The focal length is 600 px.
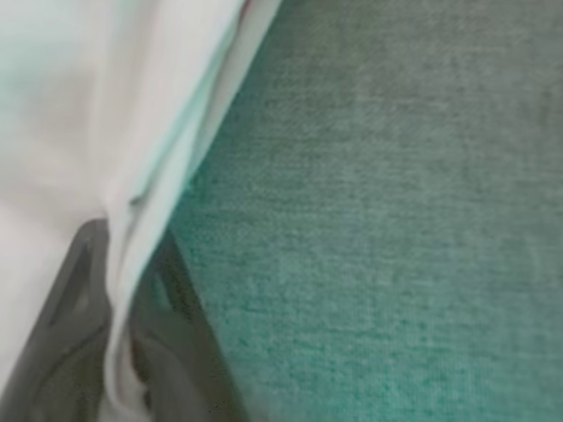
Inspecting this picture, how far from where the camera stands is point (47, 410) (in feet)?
0.212

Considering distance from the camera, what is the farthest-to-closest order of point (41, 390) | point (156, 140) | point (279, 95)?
point (279, 95)
point (156, 140)
point (41, 390)

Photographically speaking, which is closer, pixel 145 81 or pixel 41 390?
pixel 41 390

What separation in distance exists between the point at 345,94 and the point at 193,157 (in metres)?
0.032

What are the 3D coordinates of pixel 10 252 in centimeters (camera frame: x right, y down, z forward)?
(-4.3, 0.7, 9.0)

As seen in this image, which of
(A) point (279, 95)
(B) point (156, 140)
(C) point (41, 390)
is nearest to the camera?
(C) point (41, 390)

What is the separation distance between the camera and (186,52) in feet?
0.293

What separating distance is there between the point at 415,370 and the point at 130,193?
52mm

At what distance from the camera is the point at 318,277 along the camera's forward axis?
0.102 metres

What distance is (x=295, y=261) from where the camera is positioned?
10.2 centimetres

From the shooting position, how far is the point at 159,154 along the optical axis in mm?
88

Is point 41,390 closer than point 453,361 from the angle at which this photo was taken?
Yes

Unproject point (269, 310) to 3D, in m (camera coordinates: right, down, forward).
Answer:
(-0.002, 0.016, 0.100)

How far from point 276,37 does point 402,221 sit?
3.9 cm

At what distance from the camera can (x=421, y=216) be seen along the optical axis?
0.351 ft

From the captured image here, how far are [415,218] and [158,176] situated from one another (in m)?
0.044

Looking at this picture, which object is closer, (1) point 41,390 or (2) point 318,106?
(1) point 41,390

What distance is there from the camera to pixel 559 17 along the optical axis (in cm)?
12.0

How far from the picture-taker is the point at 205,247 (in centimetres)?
10.0

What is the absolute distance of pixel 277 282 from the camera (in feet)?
0.331

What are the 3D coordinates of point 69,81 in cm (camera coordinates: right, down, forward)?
(-3.4, -2.2, 9.2)

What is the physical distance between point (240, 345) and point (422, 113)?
0.165 ft

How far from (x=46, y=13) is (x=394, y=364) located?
0.079 m
